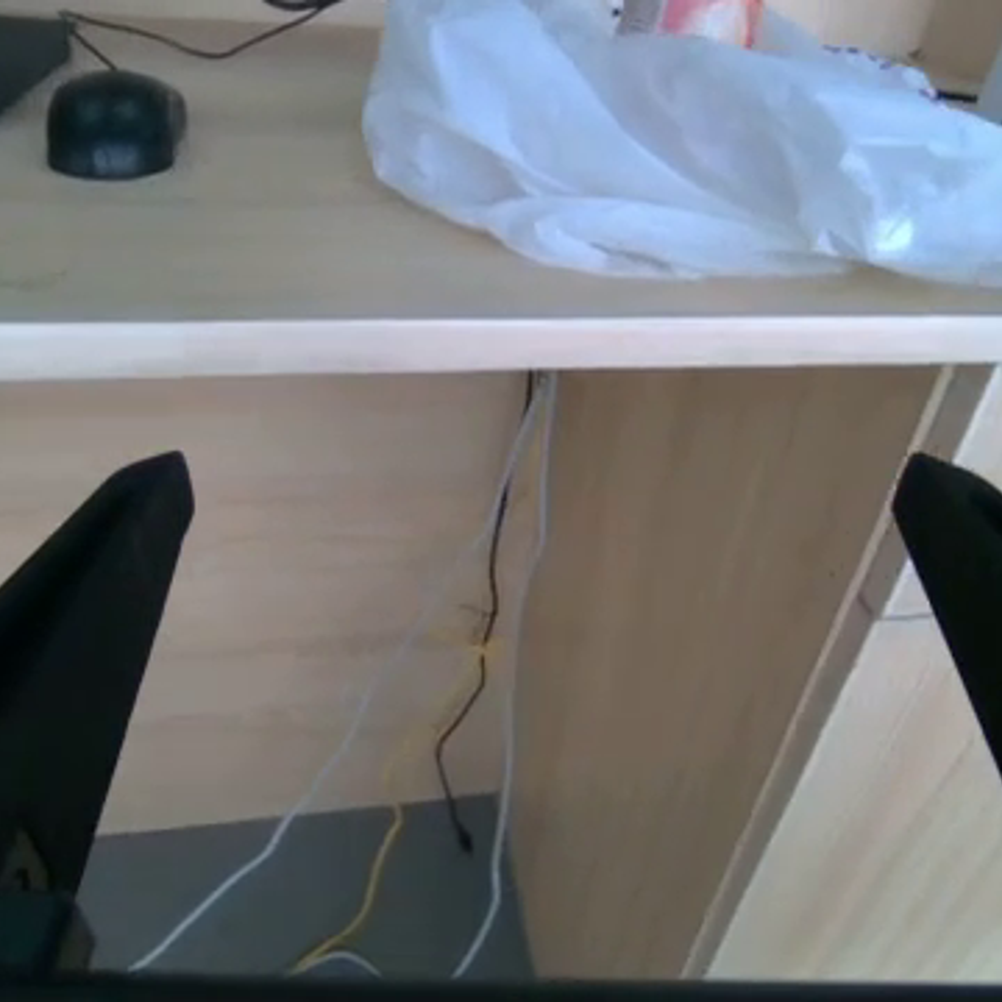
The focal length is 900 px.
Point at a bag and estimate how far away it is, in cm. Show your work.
Pixel: (647, 154)
Opposite edges: (727, 274), (743, 52)
Size in the image = √((743 - 727)² + (274 - 52)²) = 223 px
True size ≈ 7.5 cm
Depth = focal length · true size / size in the image = 900 · 7.5 / 223 = 30.3 cm
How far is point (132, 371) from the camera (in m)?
0.28
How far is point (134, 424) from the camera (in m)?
0.83
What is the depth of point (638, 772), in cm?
72.8
